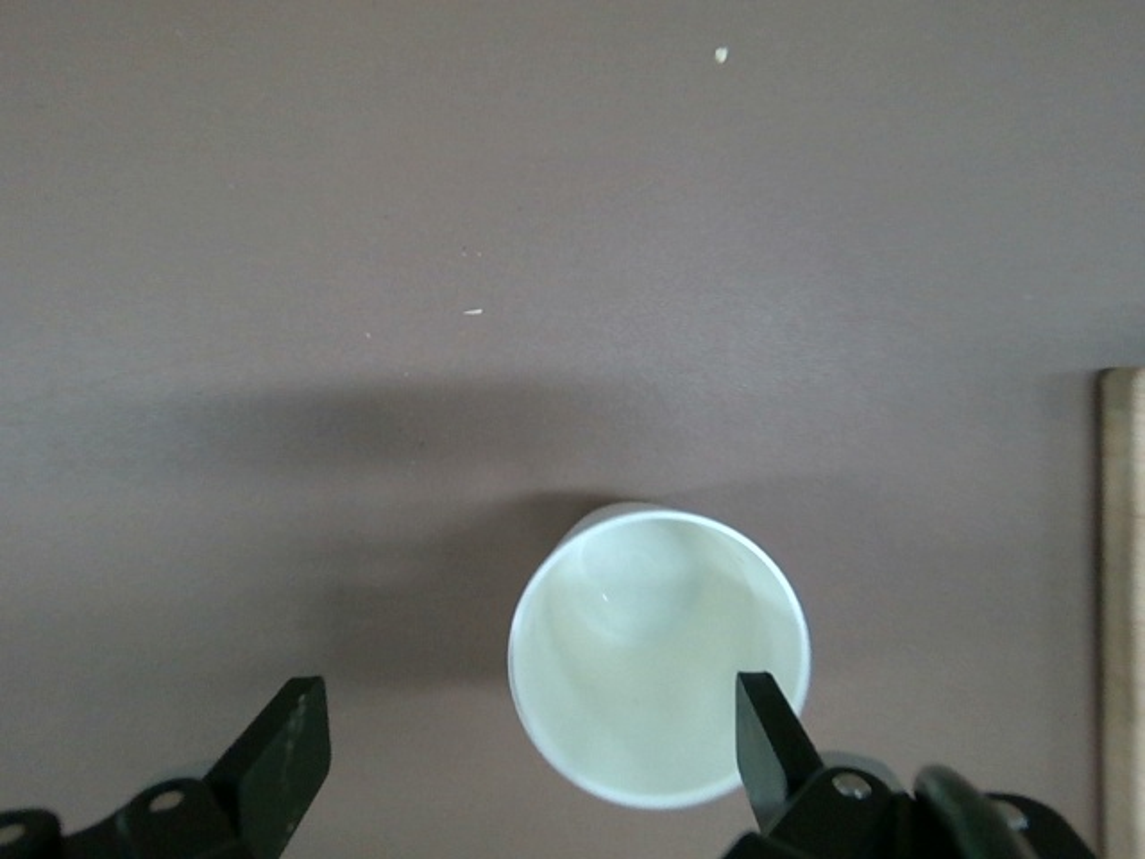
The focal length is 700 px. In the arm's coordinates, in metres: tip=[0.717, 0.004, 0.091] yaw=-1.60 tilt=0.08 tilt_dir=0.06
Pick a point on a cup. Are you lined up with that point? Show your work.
Cup: pixel (653, 603)
Going straight down, the gripper lands at: (537, 648)
Offset right in the picture ≈ 0.039 m
Offset up in the picture ≈ -0.007 m (as if seen from straight overhead; perspective puts the point's pixel above the landing spot)
Picture right, in the arm's axes = (cos(yaw), sin(yaw)) = (cos(-1.60), sin(-1.60)) = (-0.029, -1.000)
Picture up, in the arm's axes = (-sin(yaw), cos(yaw)) = (1.000, -0.029)
Move = offset right * picture right + offset up * picture up = 0.039 * (-0.029, -1.000) + (-0.007) * (1.000, -0.029) = (-0.008, -0.039) m
Goal = tip + move = (0.717, 0.004) + (-0.008, -0.039) = (0.709, -0.035) m
Distance to move = sqrt((-0.008)^2 + (-0.039)^2) = 0.040 m
Lined up (within 0.02 m)? 0.040 >= 0.02, so no
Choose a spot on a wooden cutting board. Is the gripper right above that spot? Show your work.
Wooden cutting board: pixel (1115, 768)
Going straight down, the gripper lands at: (537, 648)
Offset right in the picture ≈ 0.207 m
Offset up in the picture ≈ -0.070 m
Picture right, in the arm's axes = (cos(yaw), sin(yaw)) = (cos(-1.60), sin(-1.60)) = (-0.029, -1.000)
Picture up, in the arm's axes = (-sin(yaw), cos(yaw)) = (1.000, -0.029)
Move = offset right * picture right + offset up * picture up = 0.207 * (-0.029, -1.000) + (-0.070) * (1.000, -0.029) = (-0.076, -0.205) m
Goal = tip + move = (0.717, 0.004) + (-0.076, -0.205) = (0.641, -0.201) m
Distance to move = sqrt((-0.076)^2 + (-0.205)^2) = 0.219 m
Lined up (within 0.02 m)? 0.219 >= 0.02, so no
